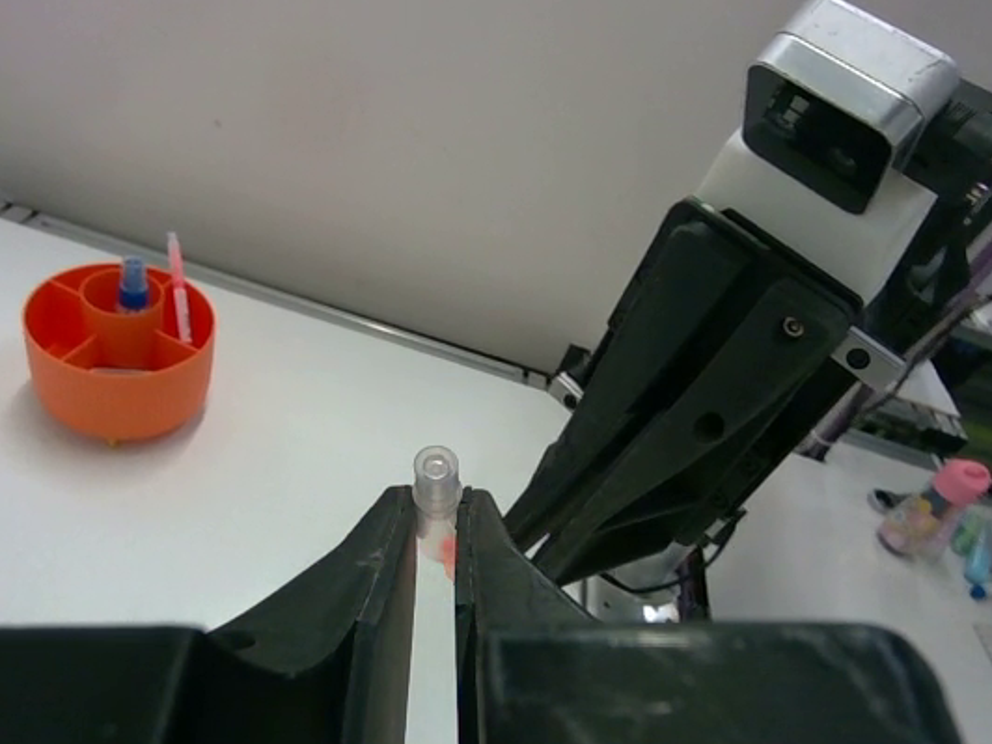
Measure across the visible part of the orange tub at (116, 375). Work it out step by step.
True size ≈ 15.0 cm
Edges: (118, 263), (118, 440)
Size in the image = 440 - 263 = 177 px
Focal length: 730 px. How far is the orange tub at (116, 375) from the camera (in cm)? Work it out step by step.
Distance from the camera = focal length × true size / size in the image = 730 × 15.0 / 177 = 61.9 cm
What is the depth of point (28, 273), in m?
0.74
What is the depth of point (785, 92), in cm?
17.4
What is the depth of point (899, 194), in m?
0.18
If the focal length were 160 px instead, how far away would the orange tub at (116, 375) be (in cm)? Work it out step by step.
Distance from the camera = focal length × true size / size in the image = 160 × 15.0 / 177 = 13.6 cm
